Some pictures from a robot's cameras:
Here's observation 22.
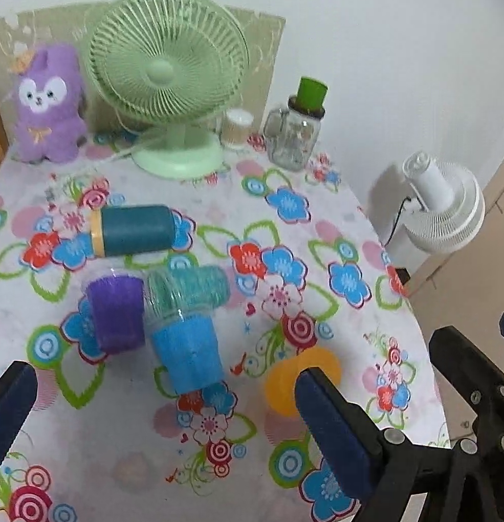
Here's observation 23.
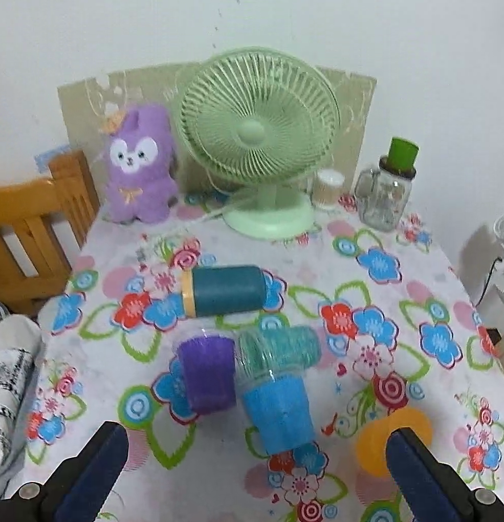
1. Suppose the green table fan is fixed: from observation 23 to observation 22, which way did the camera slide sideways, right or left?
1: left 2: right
2
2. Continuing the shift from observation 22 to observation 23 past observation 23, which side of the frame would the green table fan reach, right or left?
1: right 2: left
1
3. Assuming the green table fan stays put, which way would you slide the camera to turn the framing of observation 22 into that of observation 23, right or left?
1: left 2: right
1
